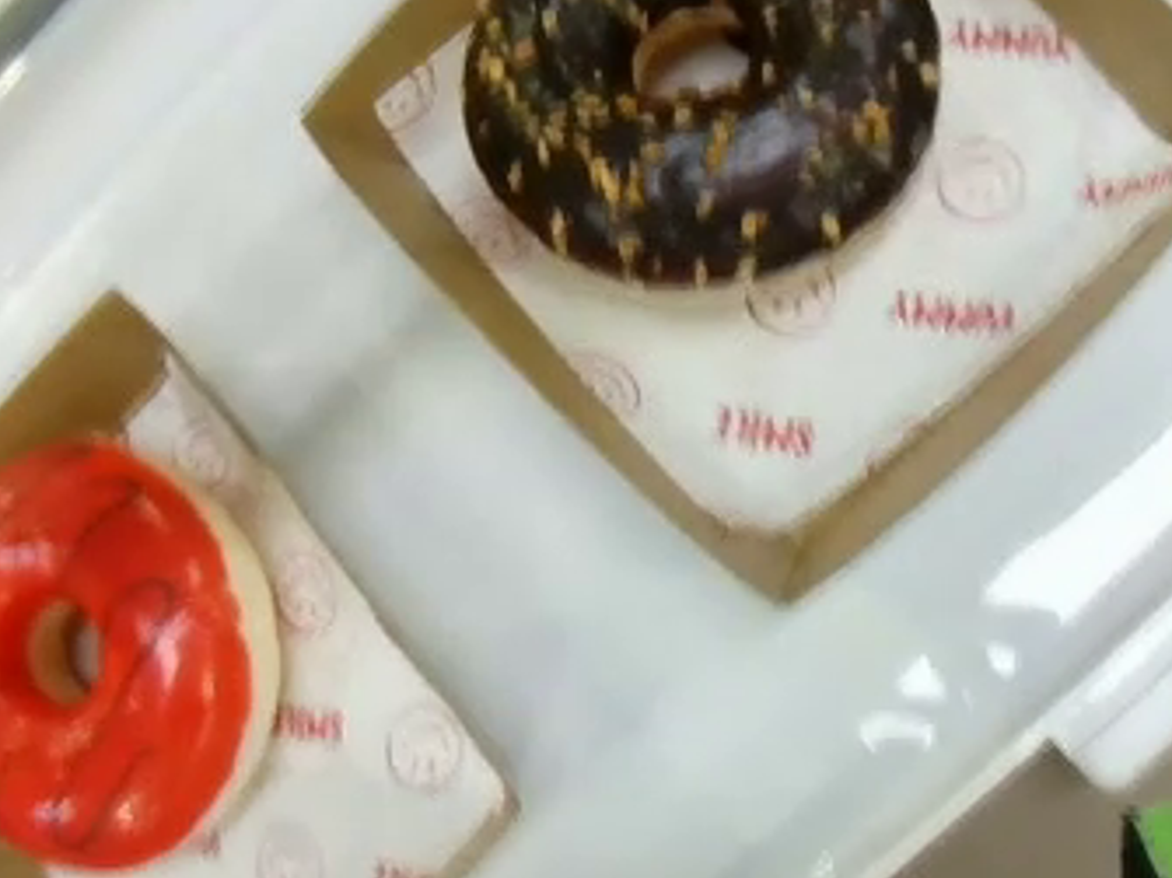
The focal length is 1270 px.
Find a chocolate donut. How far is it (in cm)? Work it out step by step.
Pixel: (739, 180)
Edge pixels: (467, 76), (935, 76)
Size in the image = 935 - 467 = 468 px
Actual size ≈ 9.1 cm
Depth = focal length × actual size / size in the image = 1270 × 9.1 / 468 = 24.7 cm
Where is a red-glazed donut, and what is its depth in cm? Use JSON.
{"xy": [103, 753], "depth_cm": 23.7}
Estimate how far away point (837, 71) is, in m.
0.229
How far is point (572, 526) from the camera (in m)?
0.244
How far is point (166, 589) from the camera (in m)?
0.238
